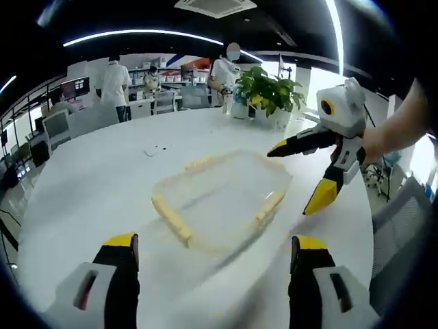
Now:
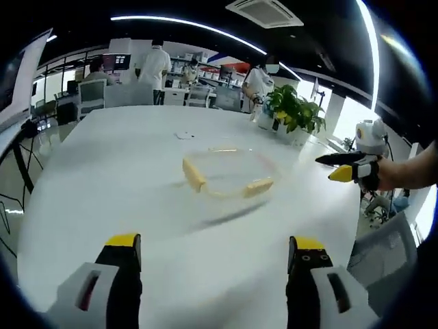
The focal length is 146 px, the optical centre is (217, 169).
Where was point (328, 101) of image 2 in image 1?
[294, 76]
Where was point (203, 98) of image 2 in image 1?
[170, 103]
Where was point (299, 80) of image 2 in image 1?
[261, 62]
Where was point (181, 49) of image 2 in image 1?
[138, 59]
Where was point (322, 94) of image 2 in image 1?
[289, 70]
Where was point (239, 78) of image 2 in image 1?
[201, 74]
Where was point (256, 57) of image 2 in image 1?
[214, 49]
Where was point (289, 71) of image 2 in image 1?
[250, 56]
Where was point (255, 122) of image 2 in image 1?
[229, 114]
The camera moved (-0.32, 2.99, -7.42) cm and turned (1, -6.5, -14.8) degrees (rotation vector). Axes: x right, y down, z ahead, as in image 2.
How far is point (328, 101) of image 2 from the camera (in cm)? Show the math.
In image 1: (294, 76)
Lens distortion: too large to triangulate
Depth by eye ≈ 362.4 cm
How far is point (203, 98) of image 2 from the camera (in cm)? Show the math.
In image 1: (170, 103)
Lens distortion: too large to triangulate
Depth by eye ≈ 312.9 cm
